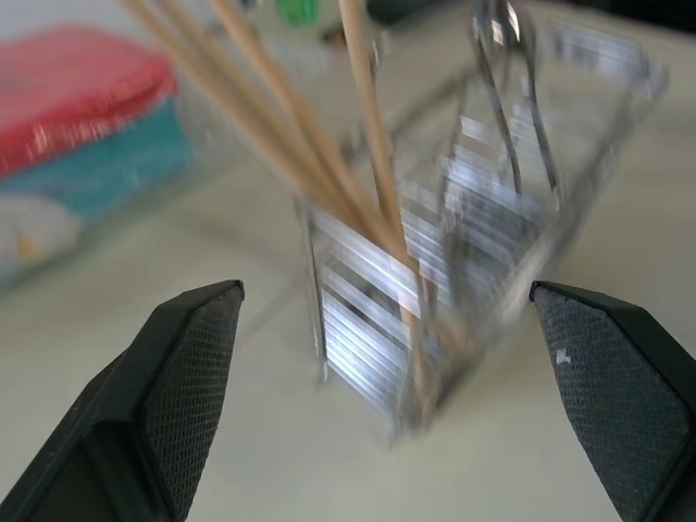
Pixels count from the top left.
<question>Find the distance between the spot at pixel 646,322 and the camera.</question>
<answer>0.072 m</answer>
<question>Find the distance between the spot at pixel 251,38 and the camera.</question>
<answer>0.123 m</answer>
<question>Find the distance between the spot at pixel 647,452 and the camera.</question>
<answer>0.064 m</answer>
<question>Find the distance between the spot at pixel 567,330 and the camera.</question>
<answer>0.088 m</answer>
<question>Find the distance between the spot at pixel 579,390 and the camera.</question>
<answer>0.084 m</answer>
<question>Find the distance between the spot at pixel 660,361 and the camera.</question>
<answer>0.064 m</answer>
